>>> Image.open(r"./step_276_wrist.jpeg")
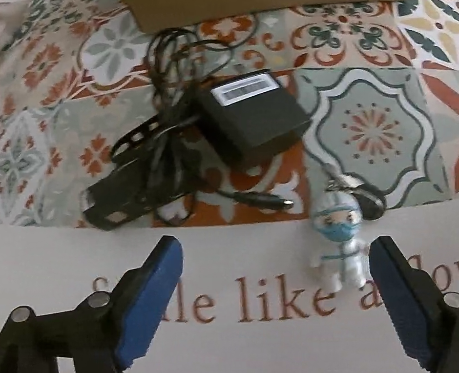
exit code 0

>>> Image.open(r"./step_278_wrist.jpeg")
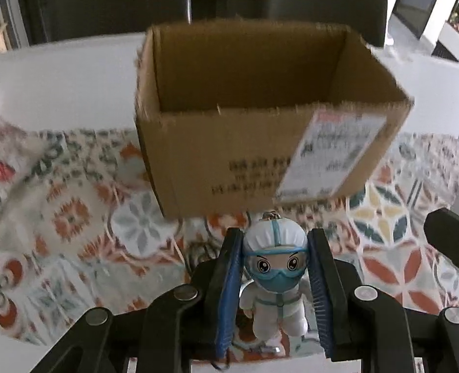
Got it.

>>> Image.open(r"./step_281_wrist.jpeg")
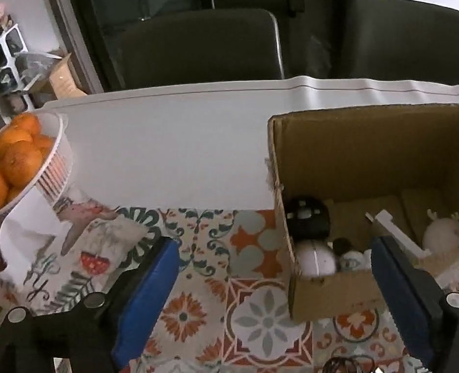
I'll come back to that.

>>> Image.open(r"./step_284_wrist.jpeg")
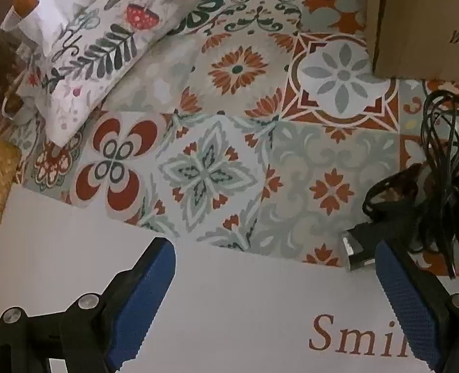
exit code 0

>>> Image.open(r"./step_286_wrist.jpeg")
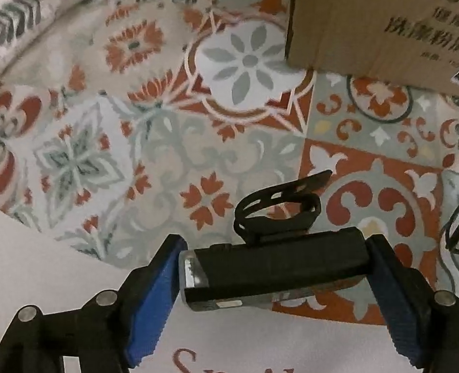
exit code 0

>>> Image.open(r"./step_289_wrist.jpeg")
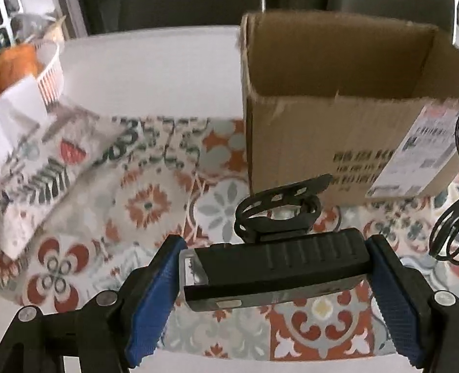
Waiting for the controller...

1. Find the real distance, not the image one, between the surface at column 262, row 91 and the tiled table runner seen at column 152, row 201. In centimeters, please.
They're about 18.5 cm apart.
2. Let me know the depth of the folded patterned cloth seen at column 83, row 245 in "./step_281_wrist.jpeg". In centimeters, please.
Approximately 32.0 cm.
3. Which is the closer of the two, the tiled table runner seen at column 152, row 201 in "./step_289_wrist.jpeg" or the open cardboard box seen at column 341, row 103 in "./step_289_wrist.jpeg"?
I'd say the open cardboard box.
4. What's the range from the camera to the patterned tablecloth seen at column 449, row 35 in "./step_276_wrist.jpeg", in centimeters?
About 18.1 cm from the camera.
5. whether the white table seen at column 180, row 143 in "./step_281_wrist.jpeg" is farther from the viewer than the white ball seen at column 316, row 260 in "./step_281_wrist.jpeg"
yes
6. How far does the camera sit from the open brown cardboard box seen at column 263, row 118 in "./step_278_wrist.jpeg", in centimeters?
21.3 cm or so.
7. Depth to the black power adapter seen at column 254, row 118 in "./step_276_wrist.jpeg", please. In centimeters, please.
The depth is 14.4 cm.
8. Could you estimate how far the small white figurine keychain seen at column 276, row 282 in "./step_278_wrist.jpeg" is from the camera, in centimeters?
Maybe 10.4 cm.
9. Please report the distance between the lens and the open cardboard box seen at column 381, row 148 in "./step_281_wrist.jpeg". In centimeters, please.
Roughly 28.1 cm.
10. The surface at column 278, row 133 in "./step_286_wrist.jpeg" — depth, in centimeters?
It's 17.5 cm away.
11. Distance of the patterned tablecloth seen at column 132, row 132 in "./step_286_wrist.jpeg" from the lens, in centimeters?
I'd say 18.3 cm.
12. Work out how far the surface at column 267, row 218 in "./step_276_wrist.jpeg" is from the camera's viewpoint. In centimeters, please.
The surface at column 267, row 218 in "./step_276_wrist.jpeg" sits about 16.8 cm away.
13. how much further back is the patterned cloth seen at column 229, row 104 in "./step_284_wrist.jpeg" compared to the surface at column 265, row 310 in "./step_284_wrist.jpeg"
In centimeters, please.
Around 5.7 cm, I think.
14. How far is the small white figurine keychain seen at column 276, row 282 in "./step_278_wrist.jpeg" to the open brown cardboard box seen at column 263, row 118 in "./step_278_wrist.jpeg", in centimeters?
Close to 13.8 cm.
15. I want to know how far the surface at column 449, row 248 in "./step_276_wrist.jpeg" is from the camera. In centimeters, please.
It's about 14.4 cm away.
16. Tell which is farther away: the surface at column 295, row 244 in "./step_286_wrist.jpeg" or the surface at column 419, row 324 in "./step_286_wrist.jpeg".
It would be the surface at column 295, row 244 in "./step_286_wrist.jpeg".
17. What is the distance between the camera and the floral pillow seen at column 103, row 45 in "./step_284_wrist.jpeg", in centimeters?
25.2 cm from the camera.
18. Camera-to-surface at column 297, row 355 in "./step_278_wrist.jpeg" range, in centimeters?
Roughly 24.7 cm from the viewpoint.
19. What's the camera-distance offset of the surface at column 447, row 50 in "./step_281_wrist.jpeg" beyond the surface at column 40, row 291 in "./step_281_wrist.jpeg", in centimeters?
I'd say 28.2 cm.
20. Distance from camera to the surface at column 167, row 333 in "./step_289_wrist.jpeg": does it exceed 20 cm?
yes
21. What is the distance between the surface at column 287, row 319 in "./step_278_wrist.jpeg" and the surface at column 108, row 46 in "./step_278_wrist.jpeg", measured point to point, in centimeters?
That's roughly 62.1 cm.
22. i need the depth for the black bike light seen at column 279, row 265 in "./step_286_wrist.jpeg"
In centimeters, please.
The depth is 10.7 cm.
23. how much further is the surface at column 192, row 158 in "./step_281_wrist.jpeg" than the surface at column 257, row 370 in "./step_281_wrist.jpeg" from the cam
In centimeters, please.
About 19.6 cm.
